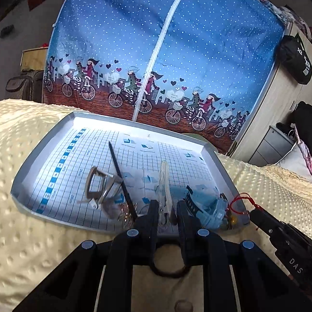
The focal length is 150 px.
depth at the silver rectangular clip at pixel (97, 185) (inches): 8.0
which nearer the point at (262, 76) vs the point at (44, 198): point at (44, 198)
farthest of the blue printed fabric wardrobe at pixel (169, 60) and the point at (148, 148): blue printed fabric wardrobe at pixel (169, 60)
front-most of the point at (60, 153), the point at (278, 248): point at (278, 248)
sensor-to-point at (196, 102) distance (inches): 32.5
